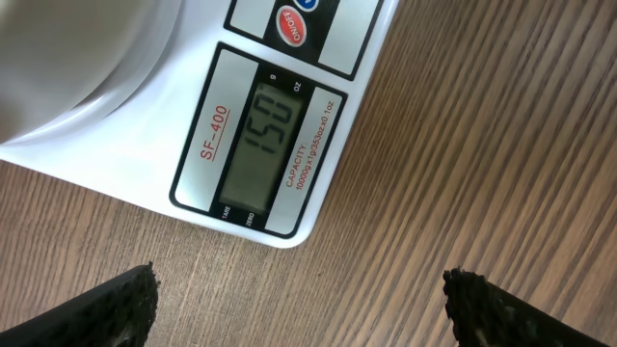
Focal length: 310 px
Input: how long the display located at [252, 179] is?
A) 1.1 cm
B) 5.1 cm
C) 2.4 cm
Output: B
Input: I need the width of the display located at [252, 179].
Output: 2.0 cm
Input: Report the depth value at the display located at [252, 179].
A) 7.8 cm
B) 13.1 cm
C) 2.8 cm
D) 4.7 cm
Output: B
Input: How far back from the lens is the scale located at [215, 148]?
A) 58.3 cm
B) 12.7 cm
C) 124.9 cm
D) 27.2 cm
Output: B
Input: distance the display located at [252, 179] and the scale located at [215, 148]
A) 12.4 cm
B) 3.6 cm
C) 1.9 cm
D) 6.7 cm
Output: C
